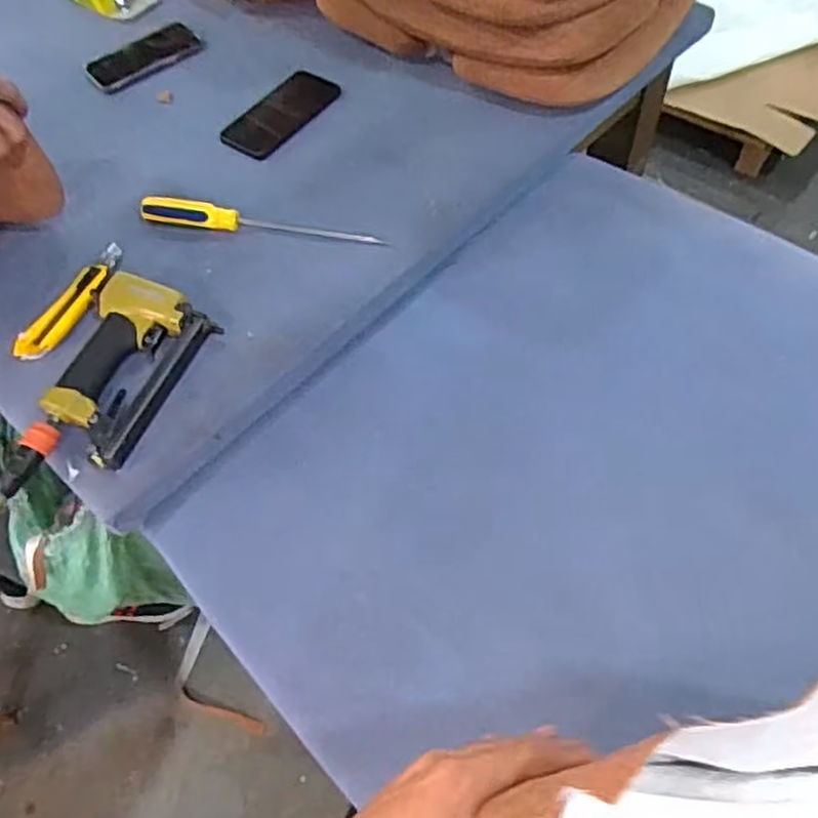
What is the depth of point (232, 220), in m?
0.810
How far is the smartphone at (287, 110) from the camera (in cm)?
95.0
